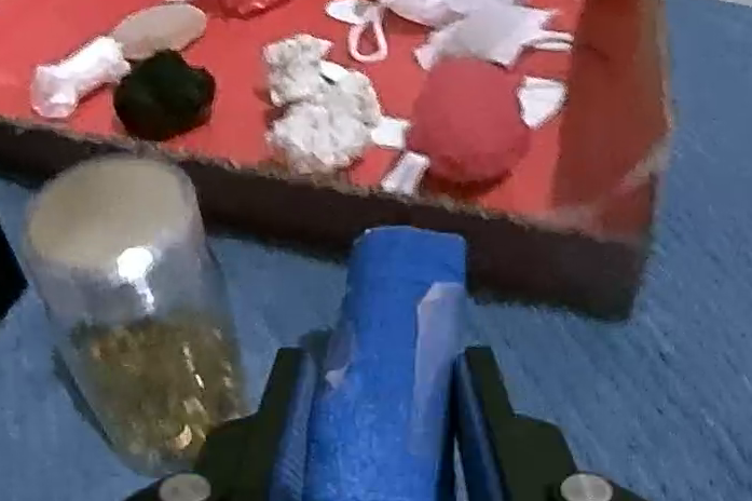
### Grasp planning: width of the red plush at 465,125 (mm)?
44 mm

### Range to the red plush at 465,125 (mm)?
228 mm

